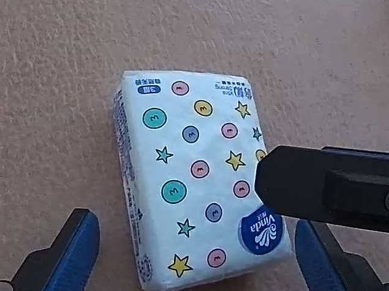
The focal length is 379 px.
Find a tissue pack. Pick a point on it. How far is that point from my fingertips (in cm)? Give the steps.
Where the fingertips would meet: at (196, 213), depth ≈ 13.1 cm
Tissue pack: at (195, 182), depth ≈ 12.3 cm
Forward = object depth − fingertip depth = 12.3 − 13.1 = -0.8 cm
Right of the fingertips ≈ 0.0 cm
Down from the fingertips ≈ -1.3 cm
Total distance = √(forward² + right² + down²) = √((-0.8)² + 0.0² + (-1.3)²) = 1.5 cm
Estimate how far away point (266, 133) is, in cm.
18.1
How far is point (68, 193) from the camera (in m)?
0.13
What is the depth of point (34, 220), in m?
0.12
